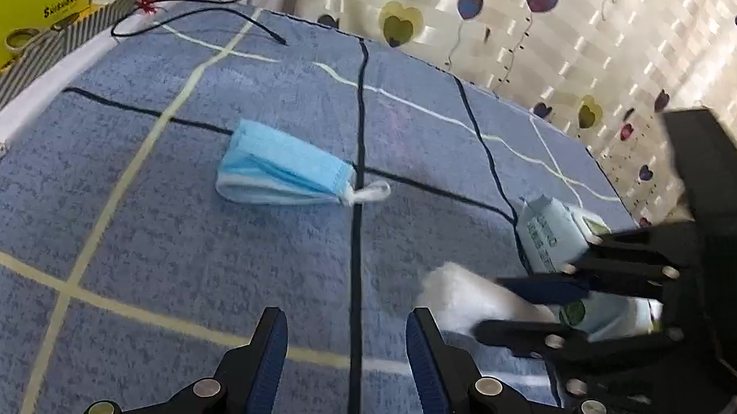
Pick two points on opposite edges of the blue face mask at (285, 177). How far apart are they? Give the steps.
Physical span ≈ 9.4 cm
Opposite edges: (225, 154), (353, 204)
Span in the image = √((353 − 225)² + (204 − 154)²) = 137 px
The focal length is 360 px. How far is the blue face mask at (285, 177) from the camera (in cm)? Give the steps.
Distance from the camera = focal length × physical span / span in the image = 360 × 9.4 / 137 = 24.7 cm
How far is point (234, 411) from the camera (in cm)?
7.1
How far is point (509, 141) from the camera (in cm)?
45.6
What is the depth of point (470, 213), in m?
0.309
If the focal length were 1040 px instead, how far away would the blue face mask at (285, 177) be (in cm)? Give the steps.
Distance from the camera = focal length × physical span / span in the image = 1040 × 9.4 / 137 = 71.4 cm
